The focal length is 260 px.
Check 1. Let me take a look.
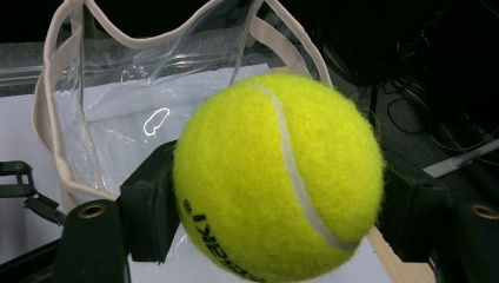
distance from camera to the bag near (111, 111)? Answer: roughly 15.4 inches
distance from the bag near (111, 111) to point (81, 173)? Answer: roughly 4.0 inches
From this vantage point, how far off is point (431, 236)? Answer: roughly 2.7 inches
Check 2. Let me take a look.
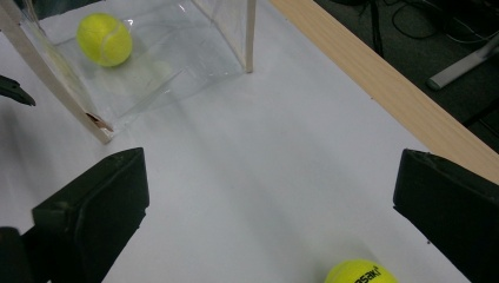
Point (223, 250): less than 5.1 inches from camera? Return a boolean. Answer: false
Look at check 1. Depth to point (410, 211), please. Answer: roughly 2.7 inches
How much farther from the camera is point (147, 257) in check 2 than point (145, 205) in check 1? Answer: 7.6 inches
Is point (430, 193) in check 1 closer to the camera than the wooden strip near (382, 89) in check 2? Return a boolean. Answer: true
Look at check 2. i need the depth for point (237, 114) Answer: roughly 13.5 inches
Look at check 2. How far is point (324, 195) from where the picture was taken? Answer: roughly 11.7 inches
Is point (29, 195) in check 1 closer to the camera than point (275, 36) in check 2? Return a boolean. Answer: true
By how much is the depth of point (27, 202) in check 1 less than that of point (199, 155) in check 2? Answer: 3.3 inches
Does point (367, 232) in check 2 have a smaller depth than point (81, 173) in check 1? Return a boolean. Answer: true
